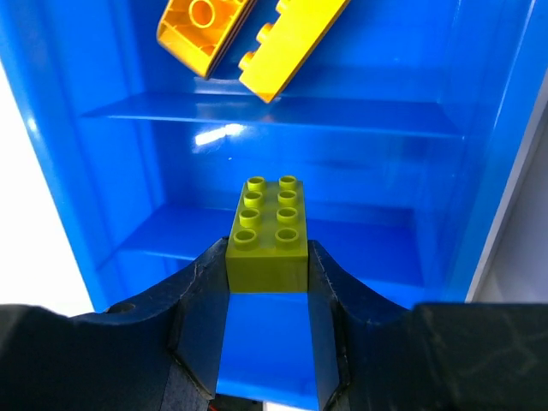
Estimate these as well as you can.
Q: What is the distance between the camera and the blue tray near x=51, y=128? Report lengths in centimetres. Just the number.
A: 15.0
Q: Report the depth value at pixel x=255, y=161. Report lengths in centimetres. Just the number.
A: 22.2
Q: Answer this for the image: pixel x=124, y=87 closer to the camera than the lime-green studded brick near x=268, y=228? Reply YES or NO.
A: NO
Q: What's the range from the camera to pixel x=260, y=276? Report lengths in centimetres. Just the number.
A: 13.0
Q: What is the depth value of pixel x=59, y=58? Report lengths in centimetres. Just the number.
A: 14.9
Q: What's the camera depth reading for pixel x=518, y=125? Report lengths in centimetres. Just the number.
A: 10.8
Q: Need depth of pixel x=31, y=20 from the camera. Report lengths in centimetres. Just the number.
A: 13.6
